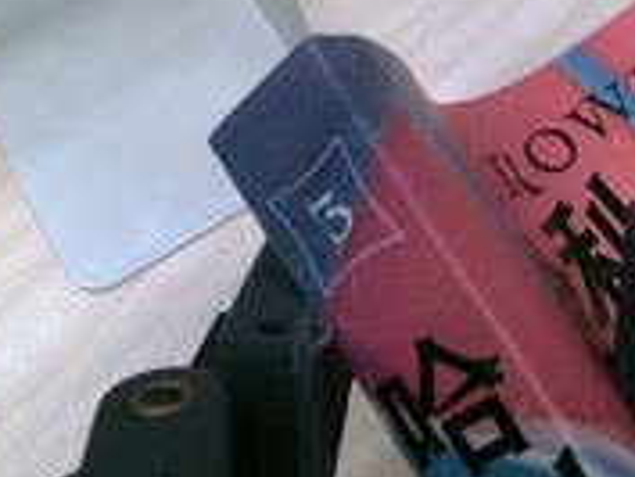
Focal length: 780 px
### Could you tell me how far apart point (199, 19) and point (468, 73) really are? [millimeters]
Looks like 82 millimeters.

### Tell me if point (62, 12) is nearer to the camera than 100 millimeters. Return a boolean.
false

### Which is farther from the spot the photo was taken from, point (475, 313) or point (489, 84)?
Point (489, 84), it's more distant.

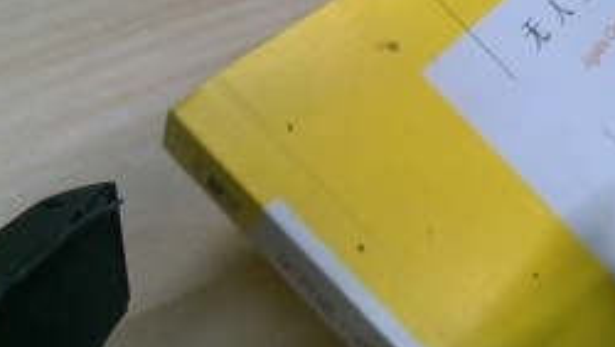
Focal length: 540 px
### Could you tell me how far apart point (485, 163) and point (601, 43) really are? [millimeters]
Looks like 47 millimeters.

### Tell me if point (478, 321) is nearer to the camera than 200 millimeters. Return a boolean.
true

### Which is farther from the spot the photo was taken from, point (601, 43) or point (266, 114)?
Point (601, 43), it's more distant.

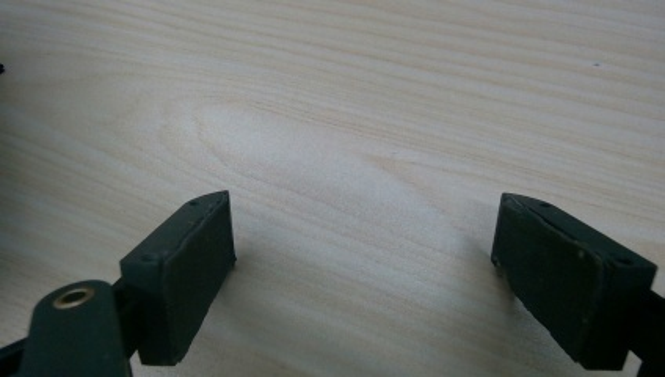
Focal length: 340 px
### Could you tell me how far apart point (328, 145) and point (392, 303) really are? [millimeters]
Looks like 58 millimeters.

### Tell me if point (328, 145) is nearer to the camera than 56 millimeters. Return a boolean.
false

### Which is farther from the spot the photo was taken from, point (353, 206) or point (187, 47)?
Point (187, 47), it's more distant.

